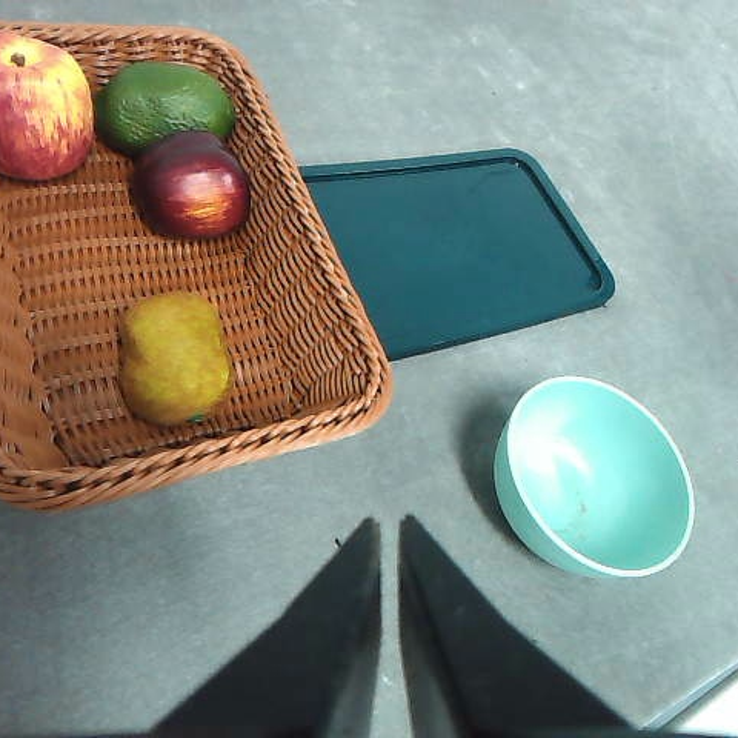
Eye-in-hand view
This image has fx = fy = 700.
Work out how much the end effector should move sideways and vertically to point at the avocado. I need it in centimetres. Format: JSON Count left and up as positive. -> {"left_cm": 13.6, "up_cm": 7.3}
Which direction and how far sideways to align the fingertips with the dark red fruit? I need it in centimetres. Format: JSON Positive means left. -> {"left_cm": 11.0}
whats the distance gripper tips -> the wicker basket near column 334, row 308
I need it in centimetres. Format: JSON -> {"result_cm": 27.2}
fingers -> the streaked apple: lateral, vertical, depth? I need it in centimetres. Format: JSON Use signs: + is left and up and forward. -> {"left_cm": 19.3, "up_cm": 7.3, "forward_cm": 28.3}
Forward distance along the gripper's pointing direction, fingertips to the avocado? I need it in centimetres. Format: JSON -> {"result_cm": 33.6}
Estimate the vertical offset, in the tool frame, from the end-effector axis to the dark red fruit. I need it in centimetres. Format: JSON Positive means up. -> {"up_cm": 3.3}
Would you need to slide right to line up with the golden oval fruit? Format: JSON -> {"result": false}
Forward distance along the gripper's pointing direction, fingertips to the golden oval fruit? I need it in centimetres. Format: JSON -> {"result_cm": 21.1}
